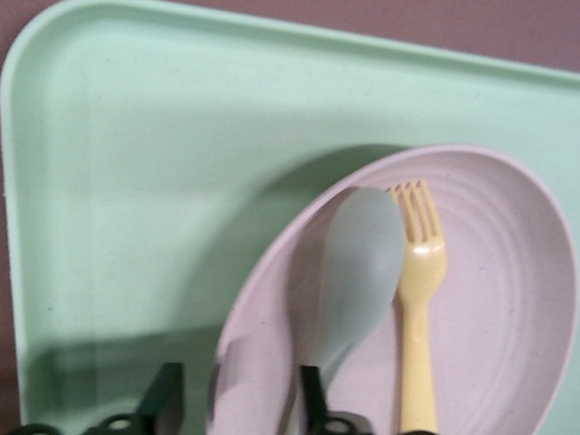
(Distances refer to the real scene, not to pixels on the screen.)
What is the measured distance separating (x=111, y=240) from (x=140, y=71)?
0.192 feet

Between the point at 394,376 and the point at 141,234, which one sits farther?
the point at 394,376

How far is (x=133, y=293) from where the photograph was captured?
16.2cm

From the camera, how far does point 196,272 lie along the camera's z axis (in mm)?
171

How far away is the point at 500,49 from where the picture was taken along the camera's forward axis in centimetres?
21.7

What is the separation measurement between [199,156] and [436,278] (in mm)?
117

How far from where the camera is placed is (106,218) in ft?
0.502

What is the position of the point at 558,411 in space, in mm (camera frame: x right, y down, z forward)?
(176, 128, 295)

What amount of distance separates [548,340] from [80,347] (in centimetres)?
23.4

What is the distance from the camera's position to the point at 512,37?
8.59 inches

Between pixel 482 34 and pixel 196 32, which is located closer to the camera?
pixel 196 32

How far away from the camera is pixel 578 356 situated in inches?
11.51

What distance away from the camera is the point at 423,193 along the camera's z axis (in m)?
0.196

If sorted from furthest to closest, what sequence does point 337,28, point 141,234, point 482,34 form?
point 482,34 > point 337,28 > point 141,234

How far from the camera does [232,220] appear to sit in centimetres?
17.3

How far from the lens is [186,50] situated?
15.3 centimetres

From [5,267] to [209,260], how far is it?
70 mm

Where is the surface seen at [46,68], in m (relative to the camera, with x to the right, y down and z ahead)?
(-0.075, -0.046, 0.135)

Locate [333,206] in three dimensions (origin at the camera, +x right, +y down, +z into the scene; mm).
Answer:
(17, -4, 180)

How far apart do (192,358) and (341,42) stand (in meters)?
0.136

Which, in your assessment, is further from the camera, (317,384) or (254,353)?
(254,353)

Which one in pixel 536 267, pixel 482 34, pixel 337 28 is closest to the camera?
pixel 337 28

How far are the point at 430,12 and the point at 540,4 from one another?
0.215 feet
